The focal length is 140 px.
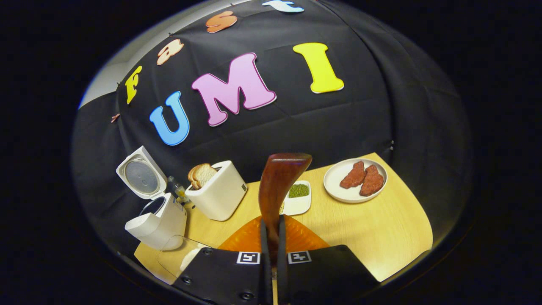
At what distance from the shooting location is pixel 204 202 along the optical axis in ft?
1.20

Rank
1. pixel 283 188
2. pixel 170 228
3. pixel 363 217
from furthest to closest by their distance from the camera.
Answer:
pixel 170 228 → pixel 363 217 → pixel 283 188

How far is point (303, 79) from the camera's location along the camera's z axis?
46.8 centimetres

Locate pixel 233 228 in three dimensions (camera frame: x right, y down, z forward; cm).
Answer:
(-11.9, 25.8, 35.6)

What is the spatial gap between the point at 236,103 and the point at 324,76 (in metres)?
0.41

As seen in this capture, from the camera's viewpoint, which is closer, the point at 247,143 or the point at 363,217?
the point at 363,217

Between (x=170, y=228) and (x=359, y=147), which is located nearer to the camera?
(x=170, y=228)

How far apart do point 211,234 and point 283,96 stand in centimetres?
64.5

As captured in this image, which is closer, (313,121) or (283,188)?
(283,188)

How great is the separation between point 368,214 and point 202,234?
1.676ft

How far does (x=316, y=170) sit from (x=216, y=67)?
0.68m

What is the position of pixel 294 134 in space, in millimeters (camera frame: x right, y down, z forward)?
(98, -103, 578)

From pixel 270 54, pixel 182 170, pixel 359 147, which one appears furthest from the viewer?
pixel 182 170

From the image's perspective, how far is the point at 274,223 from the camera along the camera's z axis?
107 mm

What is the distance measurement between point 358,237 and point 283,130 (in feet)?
1.69

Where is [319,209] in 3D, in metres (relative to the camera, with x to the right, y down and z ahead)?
(0.120, 0.156, 0.309)

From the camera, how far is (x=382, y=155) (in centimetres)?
55.9

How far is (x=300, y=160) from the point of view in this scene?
0.289 ft

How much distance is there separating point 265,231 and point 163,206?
0.47 metres

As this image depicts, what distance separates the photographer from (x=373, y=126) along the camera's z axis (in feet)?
1.66

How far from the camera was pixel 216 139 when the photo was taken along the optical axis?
63.7 centimetres

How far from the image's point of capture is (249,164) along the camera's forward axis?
0.67 m

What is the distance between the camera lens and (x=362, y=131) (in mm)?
525
